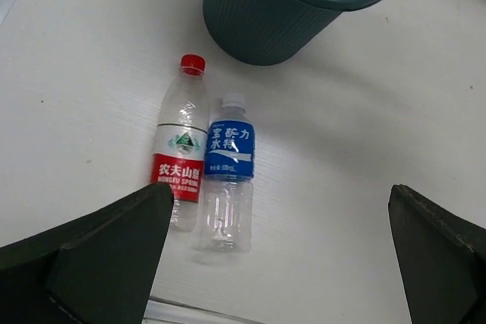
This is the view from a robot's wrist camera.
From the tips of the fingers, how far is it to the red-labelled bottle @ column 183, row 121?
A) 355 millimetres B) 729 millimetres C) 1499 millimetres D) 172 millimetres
A)
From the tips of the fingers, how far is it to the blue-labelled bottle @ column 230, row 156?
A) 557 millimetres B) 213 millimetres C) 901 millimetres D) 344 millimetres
D)
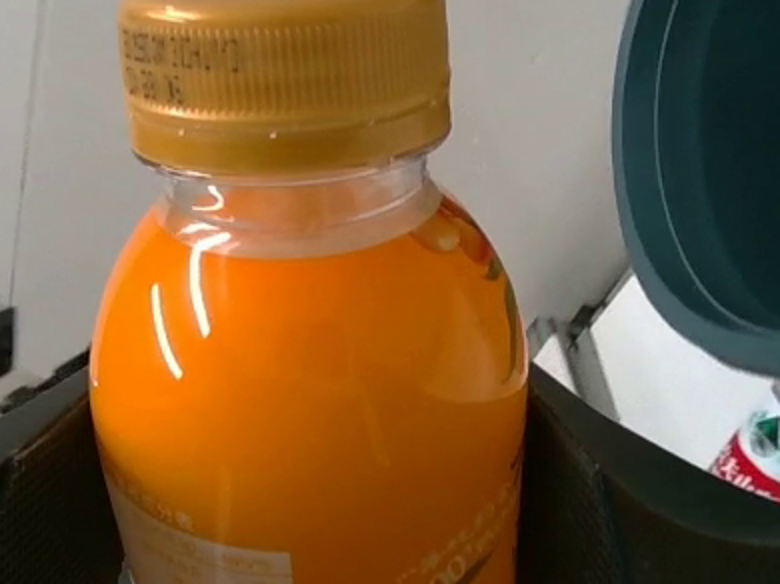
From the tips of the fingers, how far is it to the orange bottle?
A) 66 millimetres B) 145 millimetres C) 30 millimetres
A)
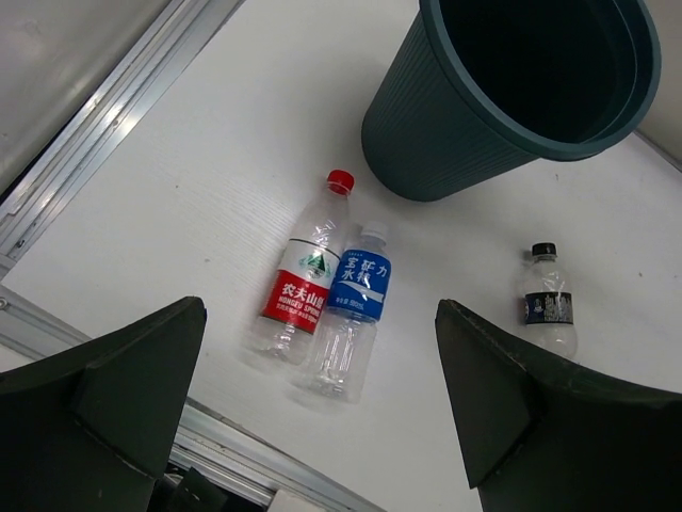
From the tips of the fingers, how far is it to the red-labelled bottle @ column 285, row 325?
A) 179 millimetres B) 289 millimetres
B)
